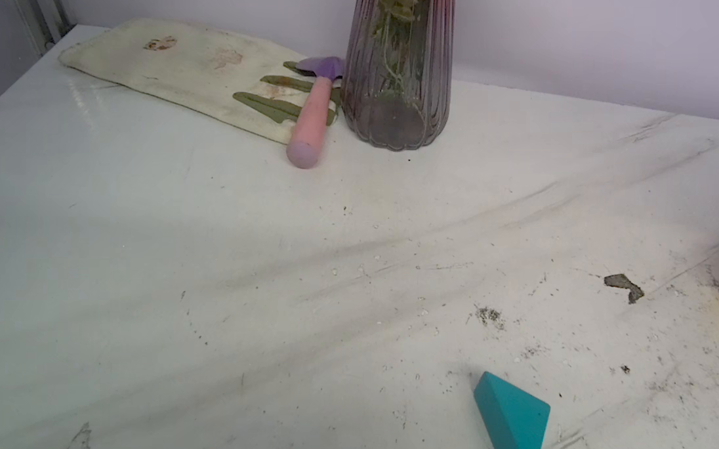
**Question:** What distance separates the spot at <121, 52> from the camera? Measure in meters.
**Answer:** That's 0.49 meters.

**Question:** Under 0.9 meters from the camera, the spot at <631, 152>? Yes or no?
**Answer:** Yes

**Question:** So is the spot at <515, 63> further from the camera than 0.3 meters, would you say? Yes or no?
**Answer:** Yes

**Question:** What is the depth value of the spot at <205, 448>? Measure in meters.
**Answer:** The spot at <205, 448> sits about 0.25 meters away.

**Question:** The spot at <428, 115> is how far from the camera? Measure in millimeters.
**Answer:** It's about 403 millimeters away.

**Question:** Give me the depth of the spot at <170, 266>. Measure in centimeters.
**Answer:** Roughly 32 centimeters from the viewpoint.

